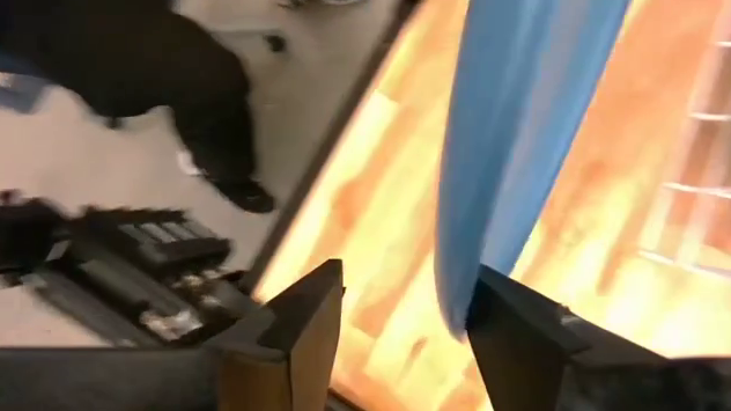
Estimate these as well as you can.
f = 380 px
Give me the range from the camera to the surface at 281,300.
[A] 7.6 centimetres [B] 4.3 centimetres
A
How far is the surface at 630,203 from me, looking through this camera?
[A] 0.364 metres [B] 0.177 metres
A
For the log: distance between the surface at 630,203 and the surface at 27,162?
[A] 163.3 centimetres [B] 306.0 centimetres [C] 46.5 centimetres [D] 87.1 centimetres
A
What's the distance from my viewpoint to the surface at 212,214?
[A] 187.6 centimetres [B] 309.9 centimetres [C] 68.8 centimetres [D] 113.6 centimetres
D
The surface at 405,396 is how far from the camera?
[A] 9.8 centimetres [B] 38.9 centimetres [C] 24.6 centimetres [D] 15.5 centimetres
B
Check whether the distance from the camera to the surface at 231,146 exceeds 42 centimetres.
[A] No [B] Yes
B
